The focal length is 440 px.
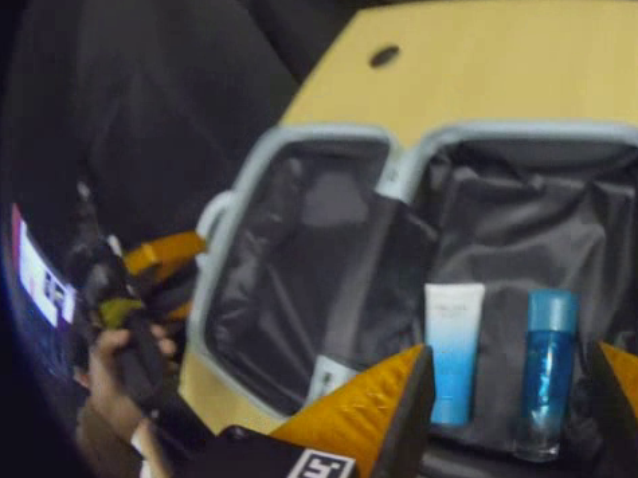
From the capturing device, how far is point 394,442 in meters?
0.096

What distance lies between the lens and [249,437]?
0.312ft

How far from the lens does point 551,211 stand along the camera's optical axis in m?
0.314

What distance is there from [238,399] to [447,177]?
419mm

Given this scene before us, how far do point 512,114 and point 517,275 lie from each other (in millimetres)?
219

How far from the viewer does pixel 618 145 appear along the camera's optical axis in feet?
0.838

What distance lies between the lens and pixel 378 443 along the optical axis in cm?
9.6

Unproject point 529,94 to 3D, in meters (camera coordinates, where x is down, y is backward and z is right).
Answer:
(-0.185, -0.404, 0.228)

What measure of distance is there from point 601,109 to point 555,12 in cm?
21.2

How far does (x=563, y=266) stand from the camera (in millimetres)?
293

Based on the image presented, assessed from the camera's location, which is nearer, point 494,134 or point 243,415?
point 494,134

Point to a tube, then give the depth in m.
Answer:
(454, 352), 0.319 m

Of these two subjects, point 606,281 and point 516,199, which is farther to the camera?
point 516,199

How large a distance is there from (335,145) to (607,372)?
1.209 feet

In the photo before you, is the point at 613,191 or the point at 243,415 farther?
the point at 243,415

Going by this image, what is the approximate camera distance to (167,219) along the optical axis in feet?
3.159

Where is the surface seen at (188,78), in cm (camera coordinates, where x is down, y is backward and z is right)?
(-25.3, -59.4, -22.3)

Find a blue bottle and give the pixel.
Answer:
(547, 369)

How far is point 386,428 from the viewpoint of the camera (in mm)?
103
